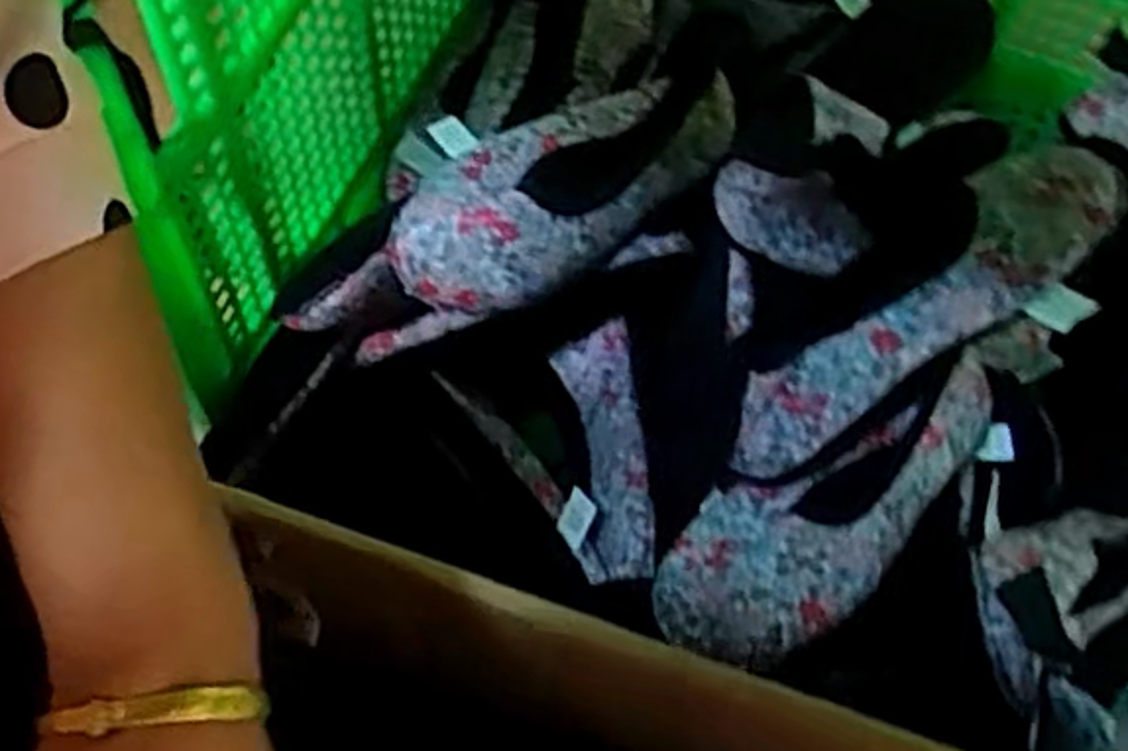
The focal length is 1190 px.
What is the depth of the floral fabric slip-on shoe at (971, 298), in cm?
58.8
